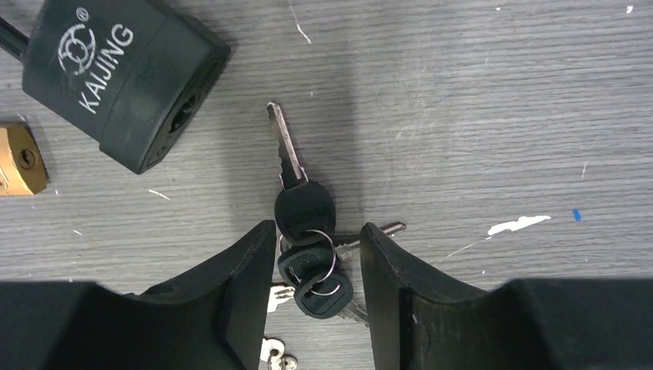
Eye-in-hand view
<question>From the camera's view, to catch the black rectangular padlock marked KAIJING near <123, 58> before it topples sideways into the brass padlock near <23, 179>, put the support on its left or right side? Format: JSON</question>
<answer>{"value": "left"}</answer>
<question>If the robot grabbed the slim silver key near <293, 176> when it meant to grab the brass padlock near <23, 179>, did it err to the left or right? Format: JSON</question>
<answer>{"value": "right"}</answer>
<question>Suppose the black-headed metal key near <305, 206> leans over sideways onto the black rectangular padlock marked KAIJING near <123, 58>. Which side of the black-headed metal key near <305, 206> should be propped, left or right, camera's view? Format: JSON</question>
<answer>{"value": "left"}</answer>
